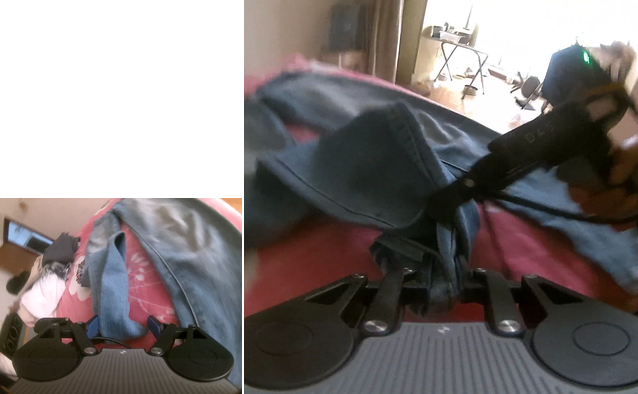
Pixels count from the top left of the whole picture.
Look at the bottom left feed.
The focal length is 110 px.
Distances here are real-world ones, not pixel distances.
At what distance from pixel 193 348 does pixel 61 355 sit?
0.078 metres

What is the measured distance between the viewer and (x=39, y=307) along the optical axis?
42.9 centimetres

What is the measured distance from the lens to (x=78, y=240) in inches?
23.92

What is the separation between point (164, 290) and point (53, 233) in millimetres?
2211

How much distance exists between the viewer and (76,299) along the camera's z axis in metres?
0.337

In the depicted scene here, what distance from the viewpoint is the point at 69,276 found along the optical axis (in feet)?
1.593

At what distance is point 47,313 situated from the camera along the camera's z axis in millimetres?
453

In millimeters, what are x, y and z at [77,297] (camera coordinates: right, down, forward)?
(-148, 9, 337)

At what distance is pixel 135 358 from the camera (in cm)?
5.3

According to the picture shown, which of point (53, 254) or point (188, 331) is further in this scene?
point (53, 254)

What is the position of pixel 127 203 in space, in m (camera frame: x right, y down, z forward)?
(0.010, -0.260, 0.241)

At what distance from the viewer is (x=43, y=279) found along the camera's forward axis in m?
0.474

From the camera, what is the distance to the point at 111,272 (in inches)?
5.86

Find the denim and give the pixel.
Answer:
(115, 291)

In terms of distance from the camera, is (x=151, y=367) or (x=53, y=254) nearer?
(x=151, y=367)

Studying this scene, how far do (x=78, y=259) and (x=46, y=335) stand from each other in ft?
1.530

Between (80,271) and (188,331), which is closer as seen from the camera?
(188,331)
